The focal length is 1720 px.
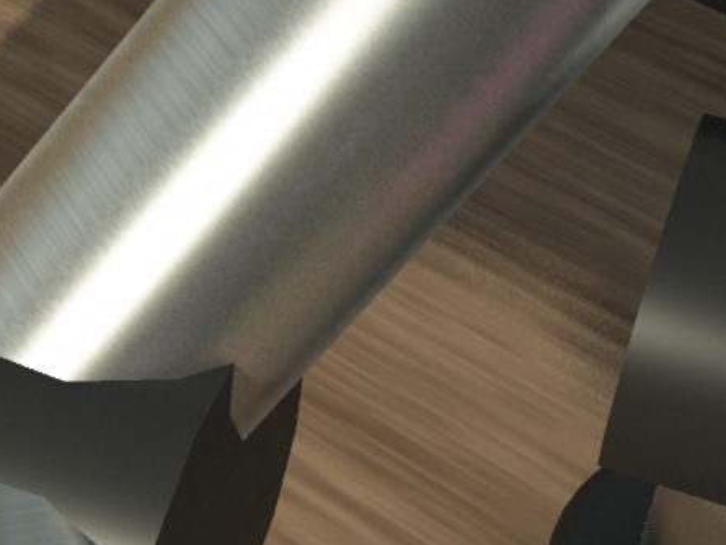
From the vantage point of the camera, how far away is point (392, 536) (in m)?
0.477

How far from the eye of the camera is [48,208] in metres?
0.269

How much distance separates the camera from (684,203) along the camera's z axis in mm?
330

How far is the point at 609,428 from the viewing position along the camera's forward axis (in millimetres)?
339

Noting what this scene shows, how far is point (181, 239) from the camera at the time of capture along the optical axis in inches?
10.20
